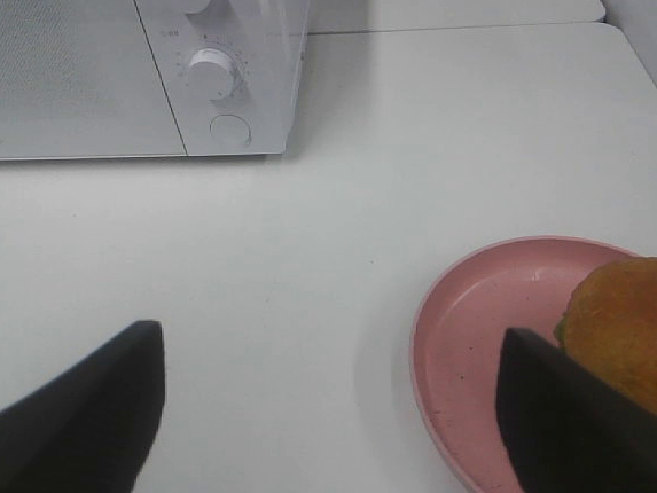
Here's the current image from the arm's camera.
- Can you tell how far the burger located at <636, 341> is from the camera?
- approx. 26.9 cm
- Need to know if the spot at pixel <409, 287> is further from the camera than the spot at pixel <198, 214>. Yes or no?
- no
- From this vantage point, how far off is the pink plate located at <474, 362>?
- approx. 36.5 cm
- What's the camera's distance to the spot at pixel <9, 143>?
- approx. 52.2 cm
- What's the camera depth reading for the spot at pixel <417, 330>?
- approx. 36.4 cm
